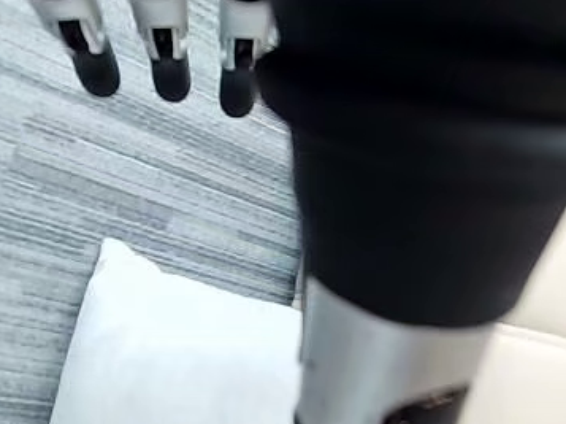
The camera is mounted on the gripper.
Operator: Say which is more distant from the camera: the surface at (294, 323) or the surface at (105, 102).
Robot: The surface at (105, 102).
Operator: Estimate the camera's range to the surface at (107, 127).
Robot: 56.0 centimeters.
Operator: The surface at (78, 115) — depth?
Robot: 54.1 centimeters.
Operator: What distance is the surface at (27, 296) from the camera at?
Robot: 49.9 centimeters.
